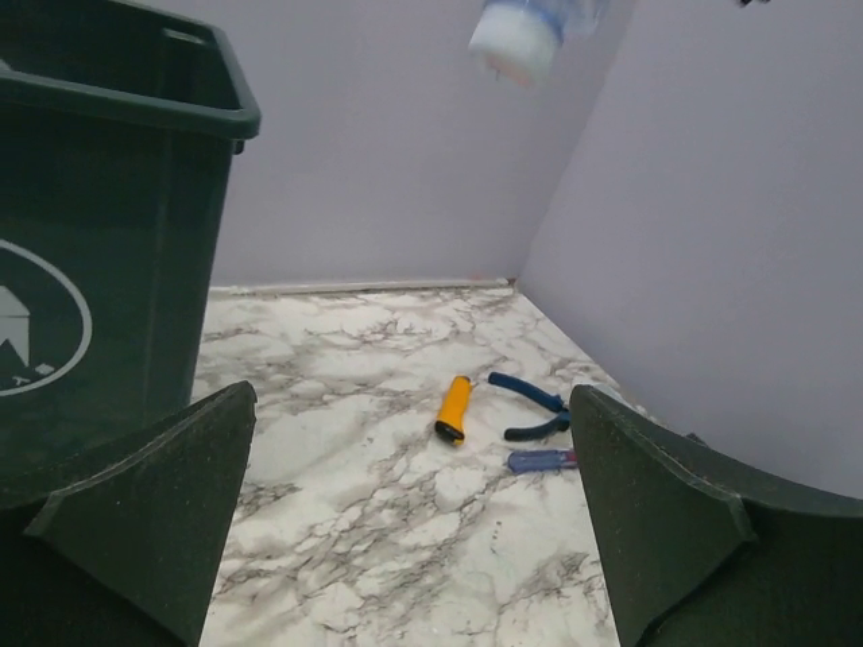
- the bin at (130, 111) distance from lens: 27 cm
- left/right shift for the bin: 15 cm left
